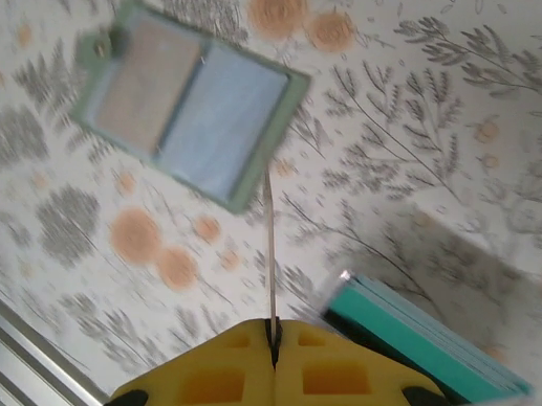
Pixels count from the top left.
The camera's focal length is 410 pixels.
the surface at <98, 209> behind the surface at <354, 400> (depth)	0.252 meters.
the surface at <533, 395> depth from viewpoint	0.250 meters.
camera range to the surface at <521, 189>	0.250 meters.
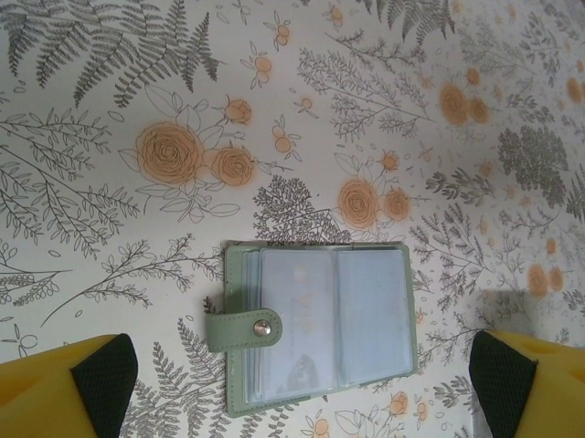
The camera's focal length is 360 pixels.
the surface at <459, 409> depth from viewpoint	0.311 meters.
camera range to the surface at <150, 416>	0.196 meters.
